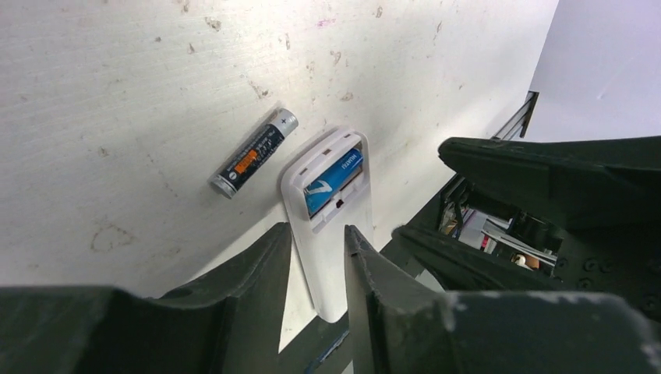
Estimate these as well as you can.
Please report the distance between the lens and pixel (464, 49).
10.9 inches
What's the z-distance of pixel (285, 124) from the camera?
5.3 inches
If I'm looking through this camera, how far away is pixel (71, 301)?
1.3 inches
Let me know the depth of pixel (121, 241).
4.3 inches
